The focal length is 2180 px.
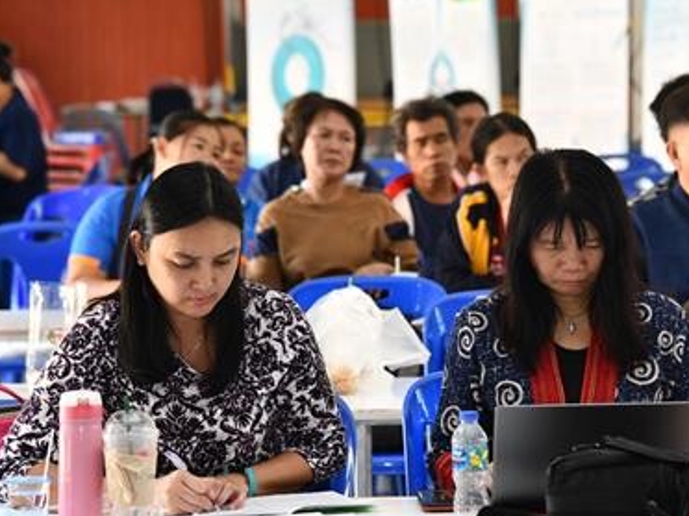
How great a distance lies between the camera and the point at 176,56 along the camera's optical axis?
61.5ft

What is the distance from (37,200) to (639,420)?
21.6 ft

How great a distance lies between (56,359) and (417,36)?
8.44 m

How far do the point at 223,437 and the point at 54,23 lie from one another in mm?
15097

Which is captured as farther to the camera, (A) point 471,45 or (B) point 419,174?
(A) point 471,45

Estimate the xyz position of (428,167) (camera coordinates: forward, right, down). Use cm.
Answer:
(828, 32, -34)

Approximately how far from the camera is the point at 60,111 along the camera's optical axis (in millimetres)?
18265

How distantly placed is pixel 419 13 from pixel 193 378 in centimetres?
840

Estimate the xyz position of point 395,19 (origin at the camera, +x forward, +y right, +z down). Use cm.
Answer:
(1236, 29, -135)

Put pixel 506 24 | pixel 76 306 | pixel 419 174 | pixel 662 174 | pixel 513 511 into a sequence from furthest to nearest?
pixel 506 24 → pixel 662 174 → pixel 419 174 → pixel 76 306 → pixel 513 511

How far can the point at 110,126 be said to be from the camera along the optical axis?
55.3 feet

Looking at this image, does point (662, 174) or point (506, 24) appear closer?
point (662, 174)

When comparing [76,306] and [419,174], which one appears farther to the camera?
[419,174]

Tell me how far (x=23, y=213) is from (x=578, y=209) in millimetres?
7153

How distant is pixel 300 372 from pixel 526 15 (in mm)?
8343

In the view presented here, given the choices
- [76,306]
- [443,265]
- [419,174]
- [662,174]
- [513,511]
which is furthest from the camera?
[662,174]

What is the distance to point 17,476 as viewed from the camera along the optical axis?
387 centimetres

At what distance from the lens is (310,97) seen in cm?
810

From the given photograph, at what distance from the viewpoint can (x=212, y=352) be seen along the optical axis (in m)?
4.11

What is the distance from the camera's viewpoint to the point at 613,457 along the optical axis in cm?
356

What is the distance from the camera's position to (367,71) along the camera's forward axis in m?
16.7

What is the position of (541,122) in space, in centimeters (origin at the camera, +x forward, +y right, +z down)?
(1219, 110, -76)

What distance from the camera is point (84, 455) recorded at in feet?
12.0
